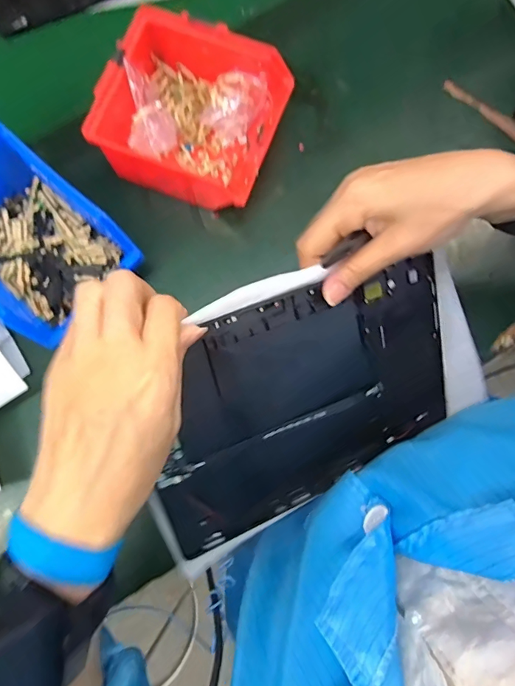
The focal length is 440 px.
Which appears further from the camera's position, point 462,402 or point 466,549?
point 462,402

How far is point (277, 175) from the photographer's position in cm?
40.0

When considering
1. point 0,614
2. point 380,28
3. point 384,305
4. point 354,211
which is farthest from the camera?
point 380,28

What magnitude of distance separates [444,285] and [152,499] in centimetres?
27.9

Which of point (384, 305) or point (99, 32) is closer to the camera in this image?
point (384, 305)

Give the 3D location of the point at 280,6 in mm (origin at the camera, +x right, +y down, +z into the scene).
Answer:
(23, -331, 432)

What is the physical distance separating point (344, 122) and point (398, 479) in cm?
31.2

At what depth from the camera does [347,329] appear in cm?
31.3

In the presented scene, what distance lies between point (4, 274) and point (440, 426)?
1.177 feet

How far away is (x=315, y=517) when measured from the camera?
302 millimetres

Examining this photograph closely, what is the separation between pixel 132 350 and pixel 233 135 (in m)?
0.27

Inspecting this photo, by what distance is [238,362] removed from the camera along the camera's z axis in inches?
11.04

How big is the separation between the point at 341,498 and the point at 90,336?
196mm

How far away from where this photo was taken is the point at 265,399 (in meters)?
0.30

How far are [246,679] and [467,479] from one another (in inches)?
6.42

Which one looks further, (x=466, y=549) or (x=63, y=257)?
(x=63, y=257)

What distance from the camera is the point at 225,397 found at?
0.938ft

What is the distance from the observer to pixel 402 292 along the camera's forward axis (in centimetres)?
32.3

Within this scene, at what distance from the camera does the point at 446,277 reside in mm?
360

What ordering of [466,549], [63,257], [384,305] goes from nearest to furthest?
[466,549] → [384,305] → [63,257]

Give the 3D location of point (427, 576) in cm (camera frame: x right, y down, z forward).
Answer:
(8.9, 12.2, 22.9)

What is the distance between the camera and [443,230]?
0.25 m

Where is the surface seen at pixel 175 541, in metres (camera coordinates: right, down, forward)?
(-0.055, 0.133, 0.296)
